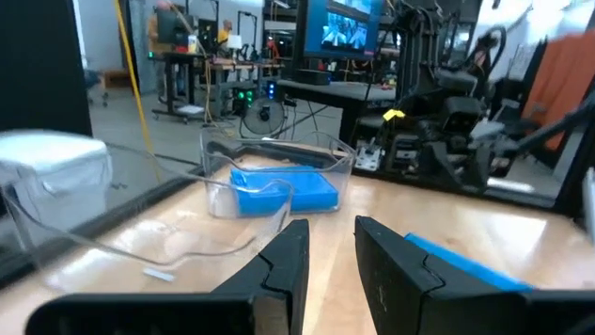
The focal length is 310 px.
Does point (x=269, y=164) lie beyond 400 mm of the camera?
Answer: yes
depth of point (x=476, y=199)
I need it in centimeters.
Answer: approximately 64.6 cm
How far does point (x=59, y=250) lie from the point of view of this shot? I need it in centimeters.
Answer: approximately 35.0 cm
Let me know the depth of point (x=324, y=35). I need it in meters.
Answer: approximately 1.208 m
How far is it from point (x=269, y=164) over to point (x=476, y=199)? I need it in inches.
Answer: approximately 18.5 in
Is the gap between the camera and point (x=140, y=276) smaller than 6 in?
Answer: no
